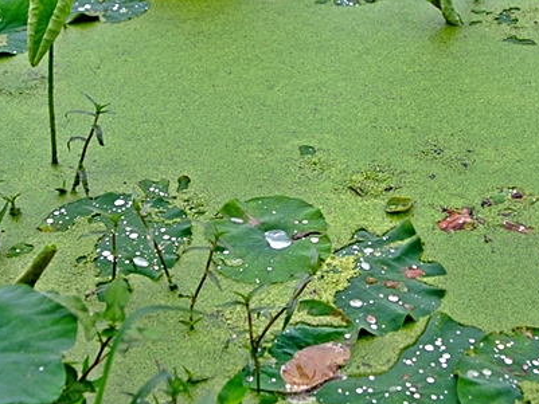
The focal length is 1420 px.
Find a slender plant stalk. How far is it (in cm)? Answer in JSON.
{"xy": [53, 106], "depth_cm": 355.0}
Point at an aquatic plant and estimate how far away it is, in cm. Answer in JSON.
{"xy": [49, 27], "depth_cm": 330.9}
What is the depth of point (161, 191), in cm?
345.1
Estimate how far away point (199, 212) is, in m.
3.376
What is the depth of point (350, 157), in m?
3.580
